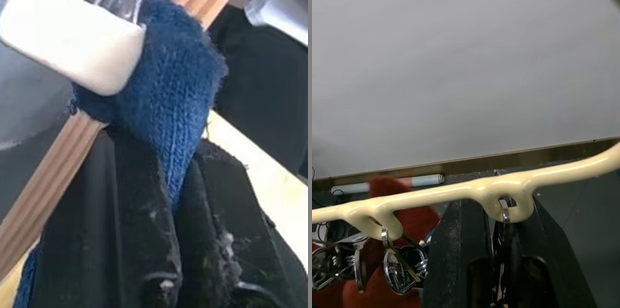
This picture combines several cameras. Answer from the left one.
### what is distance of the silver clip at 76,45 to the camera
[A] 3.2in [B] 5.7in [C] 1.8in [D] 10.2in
A

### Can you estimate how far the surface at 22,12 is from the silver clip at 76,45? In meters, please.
0.010m

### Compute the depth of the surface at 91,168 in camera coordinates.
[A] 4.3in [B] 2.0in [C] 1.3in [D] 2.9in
D

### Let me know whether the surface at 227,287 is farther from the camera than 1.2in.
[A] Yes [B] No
A

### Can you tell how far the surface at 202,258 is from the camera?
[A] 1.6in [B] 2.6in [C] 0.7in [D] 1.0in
B

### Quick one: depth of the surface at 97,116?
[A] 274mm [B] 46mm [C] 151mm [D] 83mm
D

